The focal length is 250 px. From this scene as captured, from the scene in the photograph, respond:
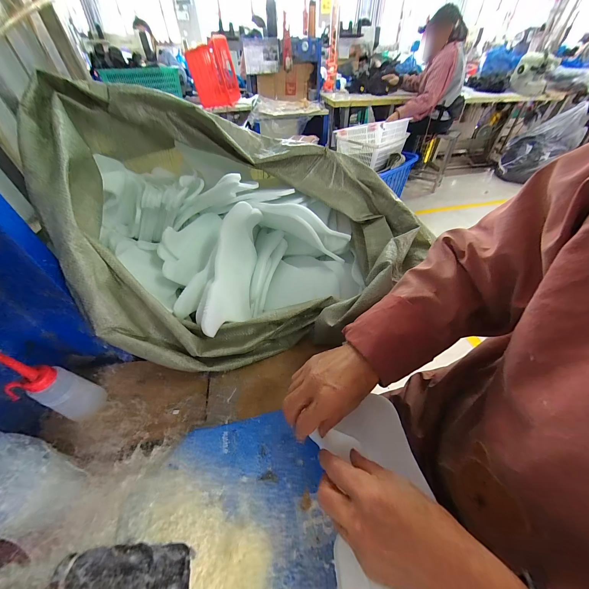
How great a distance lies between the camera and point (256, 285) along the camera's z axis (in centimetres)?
60.0

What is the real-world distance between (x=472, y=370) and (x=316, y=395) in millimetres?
282

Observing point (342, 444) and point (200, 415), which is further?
point (200, 415)

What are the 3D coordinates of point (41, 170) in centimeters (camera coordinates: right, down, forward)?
(-31.3, -15.4, 30.9)

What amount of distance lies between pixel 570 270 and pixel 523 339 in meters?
0.07

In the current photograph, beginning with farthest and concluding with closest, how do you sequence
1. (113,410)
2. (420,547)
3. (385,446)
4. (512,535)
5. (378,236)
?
(378,236) → (113,410) → (385,446) → (512,535) → (420,547)

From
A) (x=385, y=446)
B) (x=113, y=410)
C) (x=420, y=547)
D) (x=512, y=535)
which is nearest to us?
(x=420, y=547)

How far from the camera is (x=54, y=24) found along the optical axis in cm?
54.4

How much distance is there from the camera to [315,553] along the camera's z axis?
27.5 cm

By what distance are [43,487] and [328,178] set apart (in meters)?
0.64

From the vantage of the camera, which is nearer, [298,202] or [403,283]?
[403,283]

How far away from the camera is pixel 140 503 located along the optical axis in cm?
30.8

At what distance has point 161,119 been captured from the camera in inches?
18.28

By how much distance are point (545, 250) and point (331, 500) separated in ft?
1.01

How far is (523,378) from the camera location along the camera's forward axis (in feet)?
0.76

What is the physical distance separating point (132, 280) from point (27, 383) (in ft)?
0.56

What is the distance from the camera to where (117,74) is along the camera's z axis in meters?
1.74

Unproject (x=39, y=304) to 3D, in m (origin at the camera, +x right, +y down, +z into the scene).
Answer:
(-0.377, 0.014, 0.368)

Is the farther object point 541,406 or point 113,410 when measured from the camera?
point 113,410

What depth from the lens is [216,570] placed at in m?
0.27

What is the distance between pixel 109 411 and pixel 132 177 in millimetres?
484

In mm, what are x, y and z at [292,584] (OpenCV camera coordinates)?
(-2, 302, 260)

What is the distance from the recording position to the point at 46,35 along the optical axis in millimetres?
507
